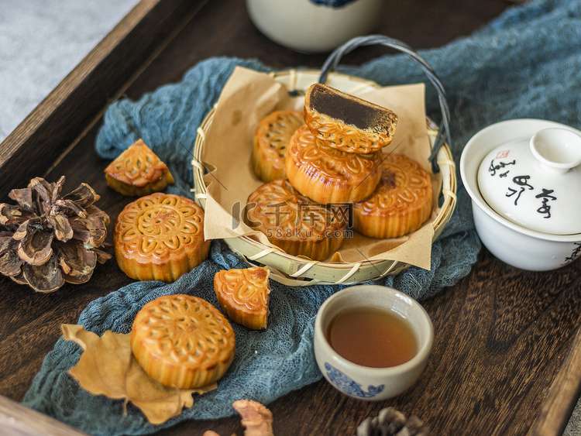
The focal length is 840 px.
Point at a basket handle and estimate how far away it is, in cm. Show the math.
Pixel: (413, 56)
Edge pixels: (349, 39), (450, 142)
Size in the image = √((450 - 349)² + (142 - 39)²) = 144 px
Real size ≈ 9.4 cm
Depth = focal length × real size / size in the image = 840 × 9.4 / 144 = 54.8 cm
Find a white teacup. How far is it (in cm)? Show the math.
Pixel: (370, 375)
Edge pixels: (342, 392), (404, 294)
Size in the image = √((404 - 342)² + (392 - 294)²) = 116 px
Real size ≈ 6.2 cm
Depth = focal length × real size / size in the image = 840 × 6.2 / 116 = 44.9 cm
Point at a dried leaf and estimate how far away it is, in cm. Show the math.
Pixel: (124, 375)
Edge pixels: (62, 329), (181, 410)
Size in the image = √((181 - 62)² + (410 - 329)²) = 144 px
Real size ≈ 7.9 cm
Depth = focal length × real size / size in the image = 840 × 7.9 / 144 = 46.1 cm
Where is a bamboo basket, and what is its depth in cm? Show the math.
Pixel: (334, 269)
Edge pixels: (248, 262), (445, 104)
Size in the image = √((445 - 248)² + (262 - 104)²) = 253 px
Real size ≈ 15.3 cm
Depth = focal length × real size / size in the image = 840 × 15.3 / 253 = 50.8 cm
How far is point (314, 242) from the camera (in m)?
0.517
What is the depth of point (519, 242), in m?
0.514
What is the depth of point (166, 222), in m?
0.516
